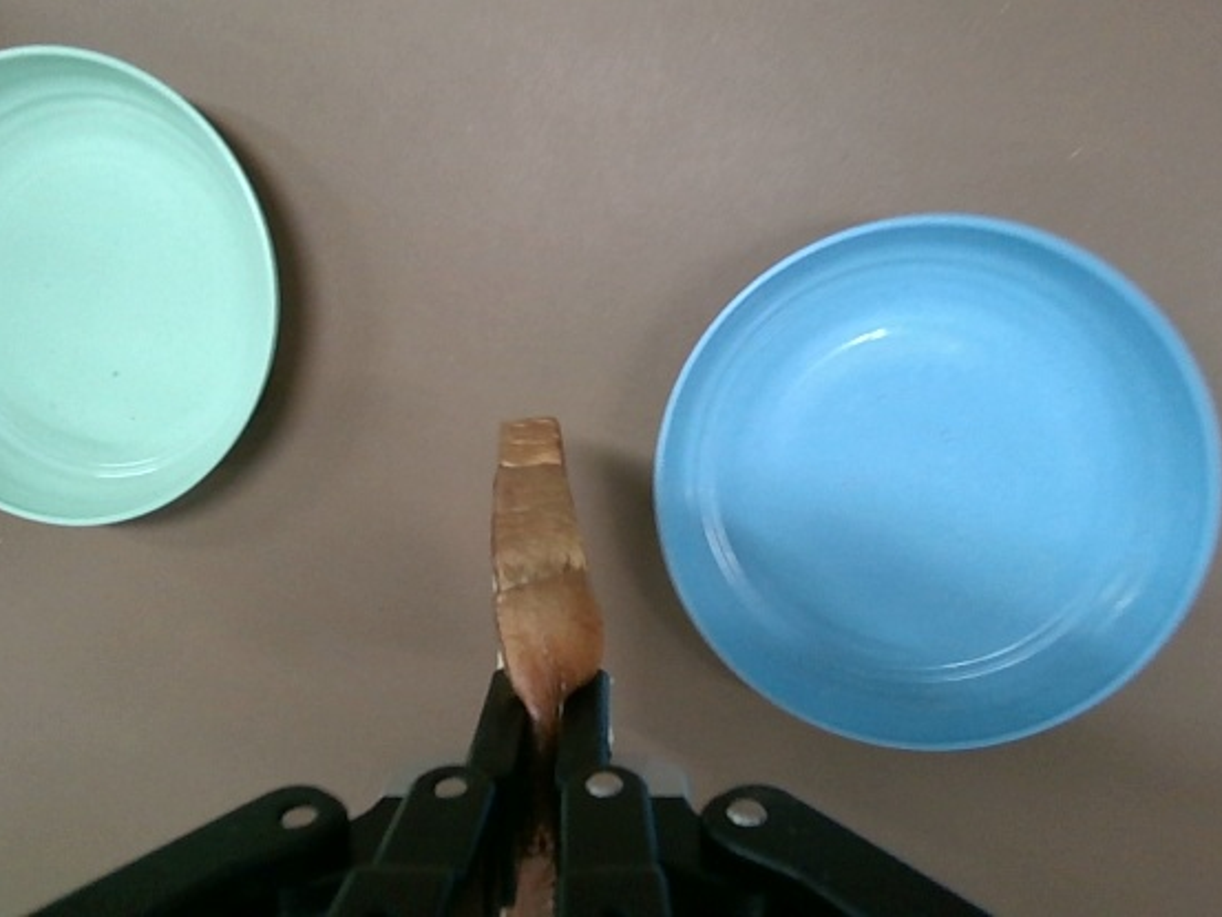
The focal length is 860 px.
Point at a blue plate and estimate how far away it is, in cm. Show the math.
Location: (940, 469)
Edges: (670, 571), (1207, 392)
Span in pixels = √((1207 - 670)² + (571 - 392)²) = 566 px
Physical span ≈ 19.8 cm
Distance = focal length · physical span / span in pixels = 860 · 19.8 / 566 = 30.1 cm
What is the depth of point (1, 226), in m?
0.377
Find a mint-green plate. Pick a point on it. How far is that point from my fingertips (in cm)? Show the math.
Where the fingertips would meet: pixel (547, 720), depth ≈ 16.4 cm
Mint-green plate: pixel (80, 264), depth ≈ 37.4 cm
Forward = object depth - fingertip depth = 37.4 - 16.4 = 21.0 cm
Right of the fingertips ≈ -21.9 cm
Down from the fingertips ≈ -12.0 cm
Distance = √(forward² + right² + down²) = √(21.0² + (-21.9)² + (-12.0)²) = 32.6 cm
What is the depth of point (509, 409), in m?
0.355
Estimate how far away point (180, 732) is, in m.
0.399
